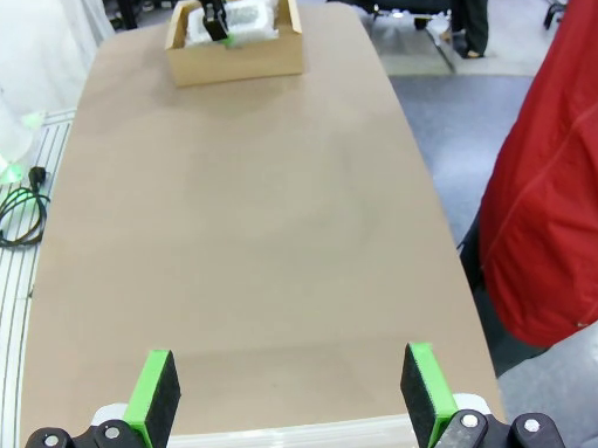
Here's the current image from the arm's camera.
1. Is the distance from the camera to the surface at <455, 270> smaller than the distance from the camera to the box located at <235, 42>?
yes
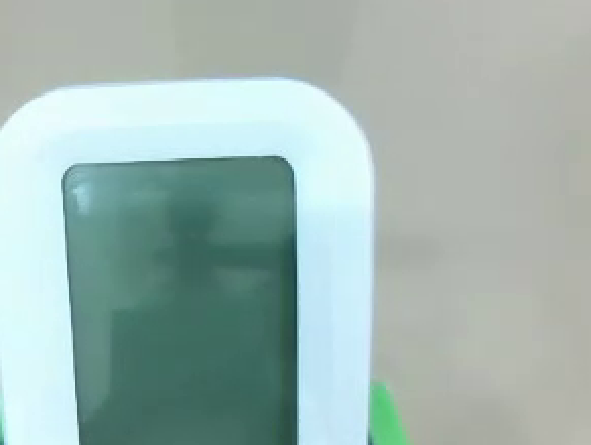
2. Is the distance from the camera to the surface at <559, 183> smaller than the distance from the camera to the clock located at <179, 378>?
no
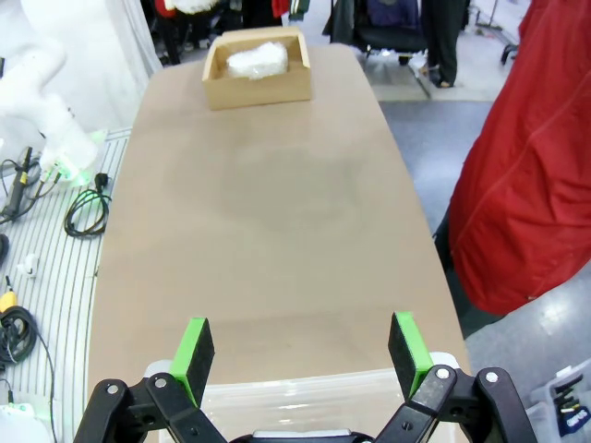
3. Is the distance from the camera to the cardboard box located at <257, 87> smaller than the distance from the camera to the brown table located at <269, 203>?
no
